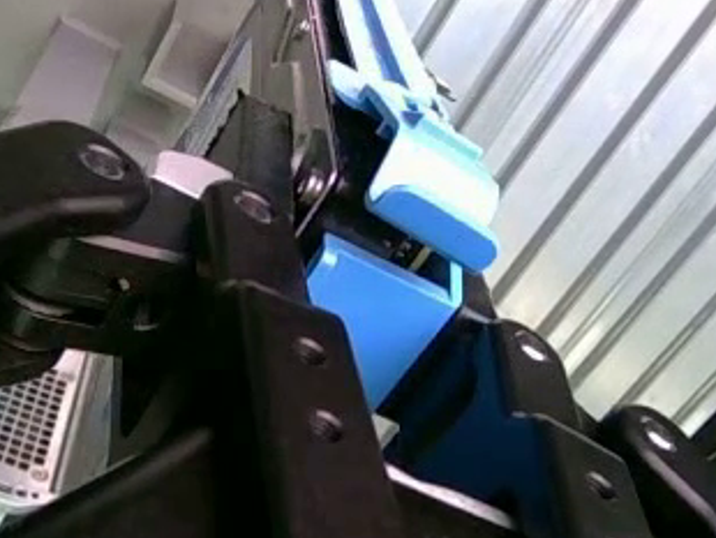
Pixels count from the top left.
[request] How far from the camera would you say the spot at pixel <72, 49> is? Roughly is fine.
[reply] 402 mm.
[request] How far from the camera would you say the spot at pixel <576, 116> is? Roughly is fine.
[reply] 487 mm.
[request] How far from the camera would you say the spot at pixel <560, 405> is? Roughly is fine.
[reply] 116 mm.
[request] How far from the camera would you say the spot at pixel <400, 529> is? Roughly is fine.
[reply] 75 mm.
